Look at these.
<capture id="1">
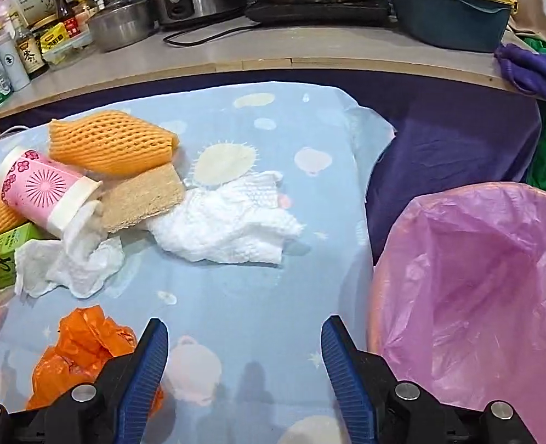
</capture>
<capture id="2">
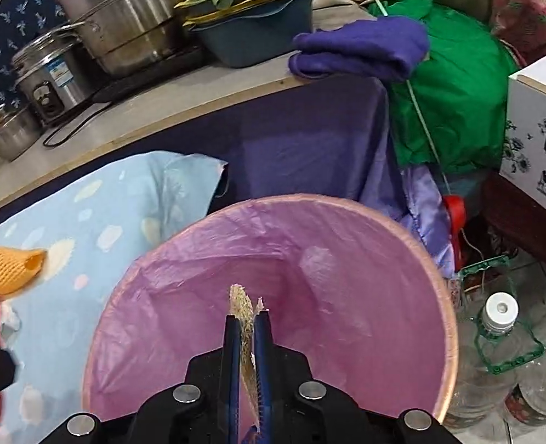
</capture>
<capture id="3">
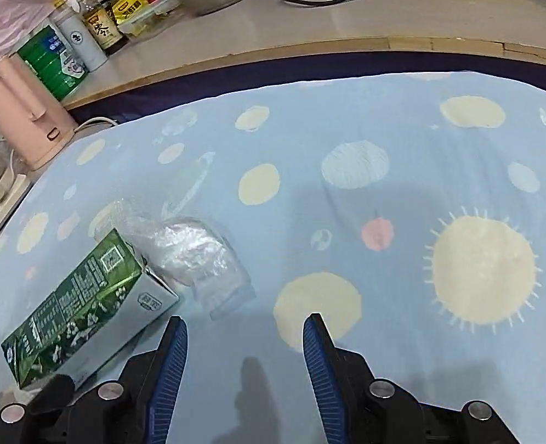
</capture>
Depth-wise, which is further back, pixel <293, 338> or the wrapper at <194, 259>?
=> the wrapper at <194, 259>
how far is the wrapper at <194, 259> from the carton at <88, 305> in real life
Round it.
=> 7 centimeters
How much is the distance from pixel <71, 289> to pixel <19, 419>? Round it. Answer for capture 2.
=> 15 centimeters
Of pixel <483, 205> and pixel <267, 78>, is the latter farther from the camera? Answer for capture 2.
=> no
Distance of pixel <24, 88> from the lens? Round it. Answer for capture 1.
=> 74 centimeters
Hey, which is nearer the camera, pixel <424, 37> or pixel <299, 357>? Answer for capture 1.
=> pixel <299, 357>
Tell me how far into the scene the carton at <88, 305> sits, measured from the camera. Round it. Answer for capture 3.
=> 16 centimeters
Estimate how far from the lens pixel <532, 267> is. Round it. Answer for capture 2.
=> 87 centimeters
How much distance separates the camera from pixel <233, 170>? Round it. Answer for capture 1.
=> 30 centimeters
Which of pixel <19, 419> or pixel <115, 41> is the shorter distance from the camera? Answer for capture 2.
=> pixel <19, 419>
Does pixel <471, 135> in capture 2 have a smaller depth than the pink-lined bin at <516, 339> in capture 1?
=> no
